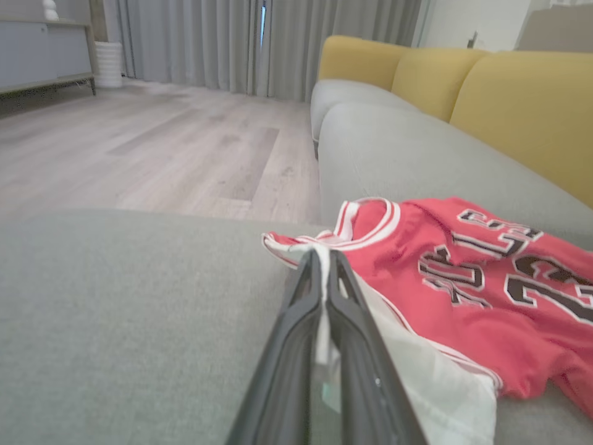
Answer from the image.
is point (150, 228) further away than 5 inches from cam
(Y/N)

Y

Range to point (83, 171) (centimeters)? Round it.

~124 centimeters

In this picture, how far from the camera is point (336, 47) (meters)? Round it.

~2.37 meters

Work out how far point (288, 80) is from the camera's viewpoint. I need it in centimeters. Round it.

~325 centimeters

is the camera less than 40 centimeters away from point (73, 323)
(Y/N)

Y

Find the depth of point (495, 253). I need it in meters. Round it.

~0.24 meters

